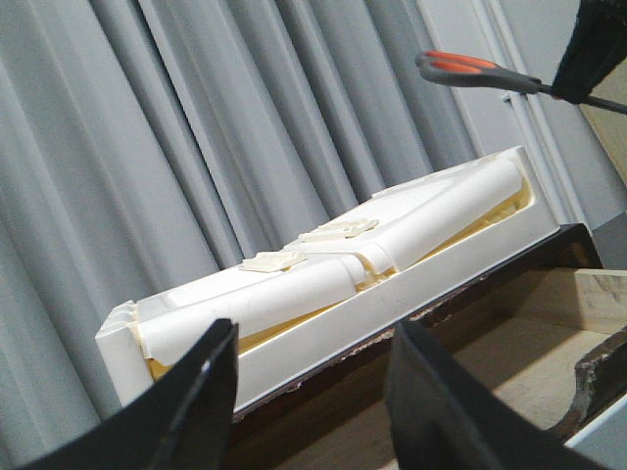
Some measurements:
### what depth is the point at (265, 308) at
Answer in centimetres.
Roughly 29 centimetres

### Between the point at (589, 277) and the point at (326, 340), which is nearer the lens?
The point at (326, 340)

### what depth is the point at (438, 319) at
Answer in centimetres.
Roughly 32 centimetres

### How far is the point at (521, 203) from where the picture was taken in centimetres?
Roughly 37 centimetres

### The point at (458, 225) from the point at (326, 340), distance in centimetres?
Roughly 12 centimetres

